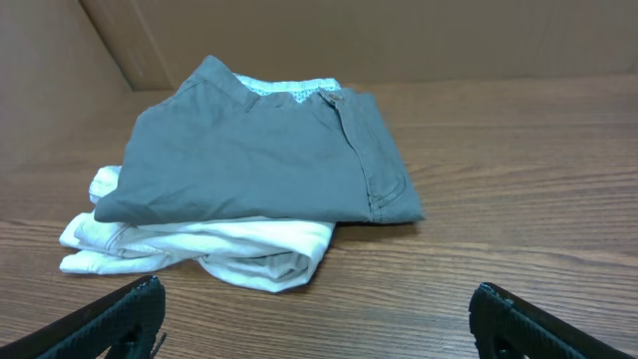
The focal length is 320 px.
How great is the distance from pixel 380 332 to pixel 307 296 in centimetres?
6.4

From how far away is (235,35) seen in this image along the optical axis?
22.50 inches

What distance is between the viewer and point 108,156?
1.601 ft

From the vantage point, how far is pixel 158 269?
0.998 feet

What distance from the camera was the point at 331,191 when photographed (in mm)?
285

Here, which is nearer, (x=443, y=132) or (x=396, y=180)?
(x=396, y=180)

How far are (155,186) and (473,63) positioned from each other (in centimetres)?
51.9

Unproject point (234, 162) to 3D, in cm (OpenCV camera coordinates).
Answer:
(-8.2, -1.8, 30.9)

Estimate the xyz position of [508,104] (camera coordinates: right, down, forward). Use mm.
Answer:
(278, -113, 475)

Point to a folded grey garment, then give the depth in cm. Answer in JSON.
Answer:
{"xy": [260, 150], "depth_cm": 33.1}

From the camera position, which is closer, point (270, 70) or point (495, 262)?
point (495, 262)

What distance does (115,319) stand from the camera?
7.3 cm

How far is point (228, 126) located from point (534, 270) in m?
0.324

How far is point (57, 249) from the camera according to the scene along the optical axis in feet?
1.123

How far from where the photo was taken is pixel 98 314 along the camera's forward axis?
0.224ft

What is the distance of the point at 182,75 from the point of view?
0.646m

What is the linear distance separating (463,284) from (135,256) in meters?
0.294

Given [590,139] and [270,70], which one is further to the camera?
[270,70]
